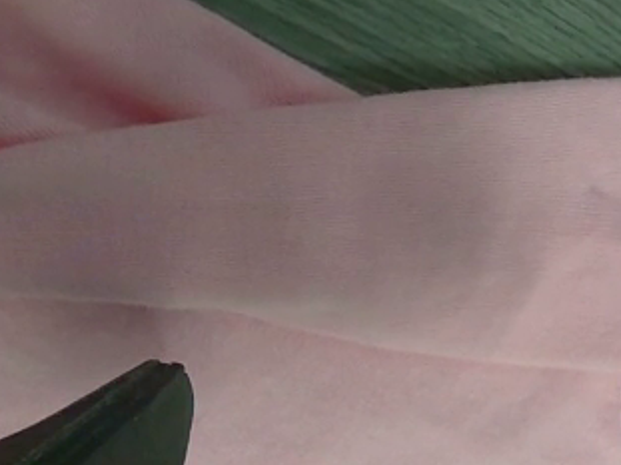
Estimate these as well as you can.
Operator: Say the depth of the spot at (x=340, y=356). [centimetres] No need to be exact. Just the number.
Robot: 18
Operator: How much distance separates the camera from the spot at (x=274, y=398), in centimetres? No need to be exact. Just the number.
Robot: 18
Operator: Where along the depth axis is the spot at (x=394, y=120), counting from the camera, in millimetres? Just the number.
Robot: 164
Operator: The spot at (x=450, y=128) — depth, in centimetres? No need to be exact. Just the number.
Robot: 17
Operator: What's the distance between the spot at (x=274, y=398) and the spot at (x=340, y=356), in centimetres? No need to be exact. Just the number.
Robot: 2
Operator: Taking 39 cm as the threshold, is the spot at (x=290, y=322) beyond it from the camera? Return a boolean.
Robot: False
